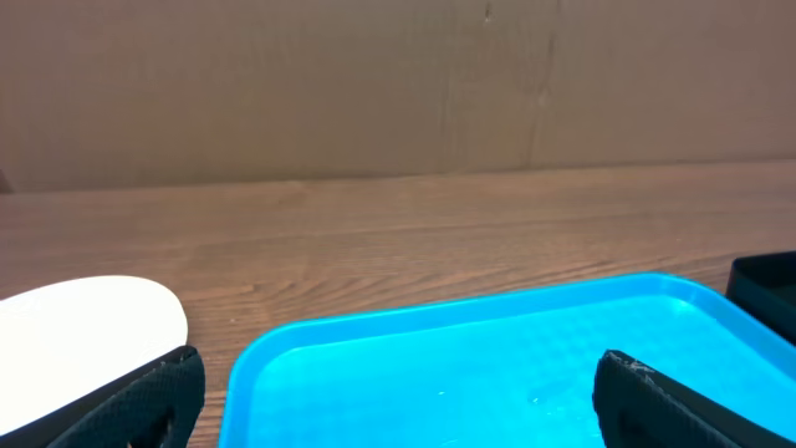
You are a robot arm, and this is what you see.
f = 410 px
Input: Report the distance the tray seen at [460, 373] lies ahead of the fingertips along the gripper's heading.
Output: Approximately 0.150 m.
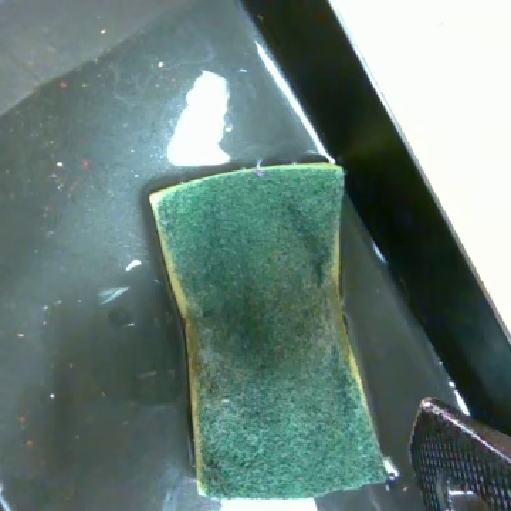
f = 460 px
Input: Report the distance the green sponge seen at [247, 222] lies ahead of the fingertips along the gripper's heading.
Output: Approximately 0.045 m.
